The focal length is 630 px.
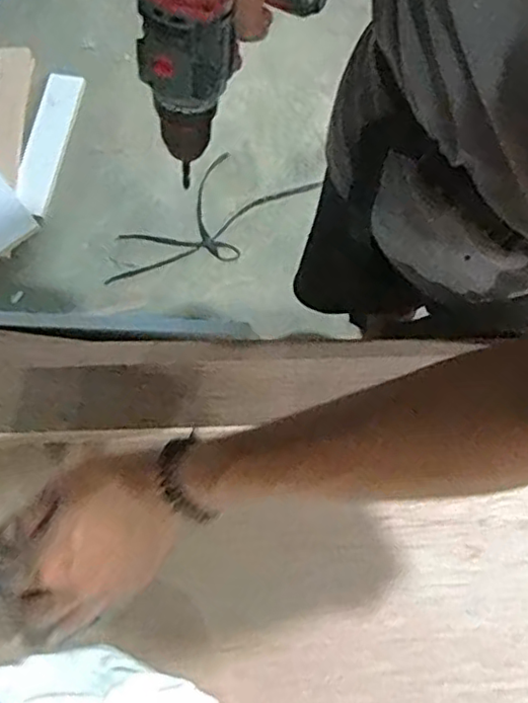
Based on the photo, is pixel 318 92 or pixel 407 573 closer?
pixel 407 573

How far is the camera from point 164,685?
0.46 meters

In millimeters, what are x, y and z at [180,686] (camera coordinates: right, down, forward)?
(-59, 241, 463)

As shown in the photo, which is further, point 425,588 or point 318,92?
point 318,92

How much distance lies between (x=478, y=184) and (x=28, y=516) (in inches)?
14.16

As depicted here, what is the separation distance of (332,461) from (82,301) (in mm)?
1303

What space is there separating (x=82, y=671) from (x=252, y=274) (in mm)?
1176

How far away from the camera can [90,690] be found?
0.45m

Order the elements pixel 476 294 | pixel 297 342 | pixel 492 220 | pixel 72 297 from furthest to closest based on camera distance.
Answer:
pixel 72 297
pixel 297 342
pixel 476 294
pixel 492 220

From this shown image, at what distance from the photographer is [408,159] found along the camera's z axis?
408 mm

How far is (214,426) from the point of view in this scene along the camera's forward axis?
1.503 feet

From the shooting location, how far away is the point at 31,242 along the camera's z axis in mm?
1609

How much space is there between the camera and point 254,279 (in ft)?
5.08

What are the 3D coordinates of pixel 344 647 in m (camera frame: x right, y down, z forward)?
(0.062, 0.228, 0.488)

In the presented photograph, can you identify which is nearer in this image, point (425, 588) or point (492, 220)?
point (492, 220)

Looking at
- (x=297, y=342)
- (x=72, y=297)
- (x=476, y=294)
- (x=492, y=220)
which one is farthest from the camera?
(x=72, y=297)

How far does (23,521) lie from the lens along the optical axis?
43.7 centimetres

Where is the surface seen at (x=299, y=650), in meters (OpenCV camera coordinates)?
(0.028, 0.231, 0.491)

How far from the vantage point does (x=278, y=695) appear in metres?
0.48

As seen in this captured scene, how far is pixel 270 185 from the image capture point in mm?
1619

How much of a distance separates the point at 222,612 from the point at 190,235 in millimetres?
1223

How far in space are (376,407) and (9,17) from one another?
197.4 cm

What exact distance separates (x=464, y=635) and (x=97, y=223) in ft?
4.55
